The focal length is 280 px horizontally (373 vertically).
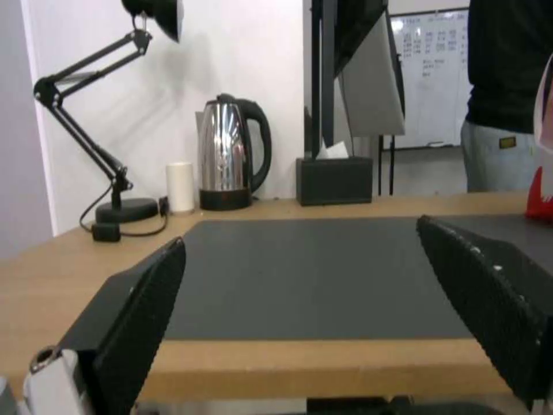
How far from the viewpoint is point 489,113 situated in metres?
1.093

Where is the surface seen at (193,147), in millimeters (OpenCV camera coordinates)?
(-259, -150, 883)

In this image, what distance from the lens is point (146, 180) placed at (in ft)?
2.952

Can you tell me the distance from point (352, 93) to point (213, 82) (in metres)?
1.339

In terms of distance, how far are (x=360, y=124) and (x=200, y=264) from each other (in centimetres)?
188.4

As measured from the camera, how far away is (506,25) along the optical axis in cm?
100.0

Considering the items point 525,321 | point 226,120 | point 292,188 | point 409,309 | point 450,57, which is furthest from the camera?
point 450,57

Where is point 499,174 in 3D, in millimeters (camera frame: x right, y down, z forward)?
(850, -105, 1068)

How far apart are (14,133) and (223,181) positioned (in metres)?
0.614

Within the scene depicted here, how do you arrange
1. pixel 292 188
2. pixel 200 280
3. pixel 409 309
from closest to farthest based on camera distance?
pixel 409 309
pixel 200 280
pixel 292 188

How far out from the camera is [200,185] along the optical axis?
0.769 metres

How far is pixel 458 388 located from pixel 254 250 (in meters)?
0.300

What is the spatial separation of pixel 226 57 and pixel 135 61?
27.6 centimetres

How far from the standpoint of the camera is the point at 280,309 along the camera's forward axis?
0.285 metres

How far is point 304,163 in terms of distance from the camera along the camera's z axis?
0.761 metres

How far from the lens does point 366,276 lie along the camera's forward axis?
348 millimetres

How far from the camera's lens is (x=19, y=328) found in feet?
0.887

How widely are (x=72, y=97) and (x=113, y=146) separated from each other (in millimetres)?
157

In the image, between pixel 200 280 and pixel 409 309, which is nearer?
pixel 409 309

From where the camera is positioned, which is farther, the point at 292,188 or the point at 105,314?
the point at 292,188

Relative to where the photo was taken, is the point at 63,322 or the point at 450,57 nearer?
the point at 63,322

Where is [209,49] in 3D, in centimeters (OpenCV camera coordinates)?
(-19.8, -36.1, 83.5)

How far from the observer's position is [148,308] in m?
0.085
